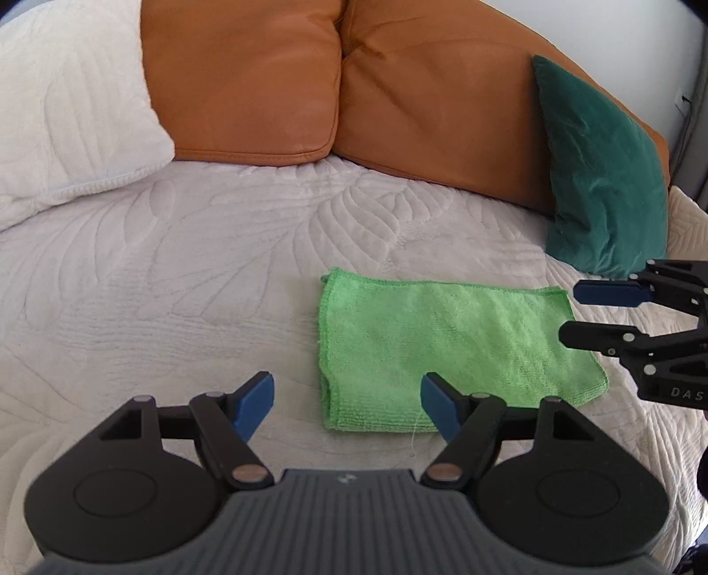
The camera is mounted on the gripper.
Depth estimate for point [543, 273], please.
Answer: About 0.339 m.
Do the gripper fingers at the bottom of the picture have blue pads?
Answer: Yes, they do.
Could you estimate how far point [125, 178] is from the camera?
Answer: About 0.246 m.
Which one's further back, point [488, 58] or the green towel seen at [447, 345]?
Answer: Point [488, 58].
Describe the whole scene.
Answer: A bright green cloth lies on a pale quilted cover with a leaf-like stitched pattern. Behind it are brown leather-look cushions, a white quilted pillow on the left and a dark green pillow on the right. A black gripper with blue pads fills the bottom of the view, and part of another black gripper reaches in from the right.
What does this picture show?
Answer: A robot gripper faces a light green cloth lying on a pale quilted cover, with several cushions behind it.
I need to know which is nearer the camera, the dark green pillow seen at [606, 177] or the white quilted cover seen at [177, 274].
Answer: The white quilted cover.
